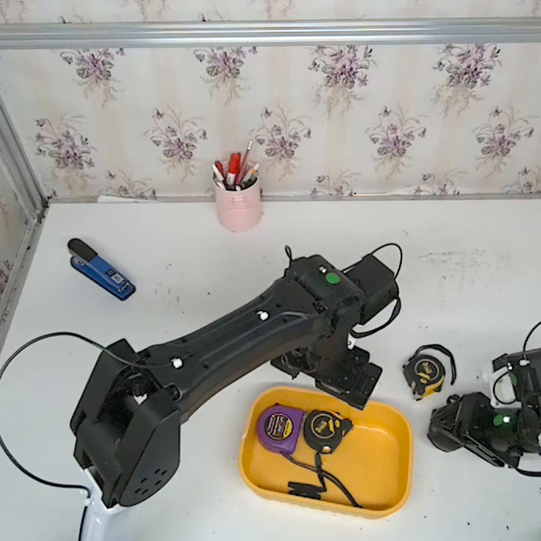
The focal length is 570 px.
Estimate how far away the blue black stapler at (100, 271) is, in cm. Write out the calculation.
Physical span: about 16.0 cm
Edges: (66, 246), (133, 296)
Apparent span = sqrt((133 - 66)^2 + (296 - 246)^2) = 84 px
Distance from the camera = focal length * physical span / apparent span = 570 * 16.0 / 84 = 108.6 cm
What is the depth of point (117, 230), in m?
1.226
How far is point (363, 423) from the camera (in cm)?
90.1
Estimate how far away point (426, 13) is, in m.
0.973
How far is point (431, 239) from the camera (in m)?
1.176
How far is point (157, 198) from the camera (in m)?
1.259
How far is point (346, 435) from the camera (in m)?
0.888
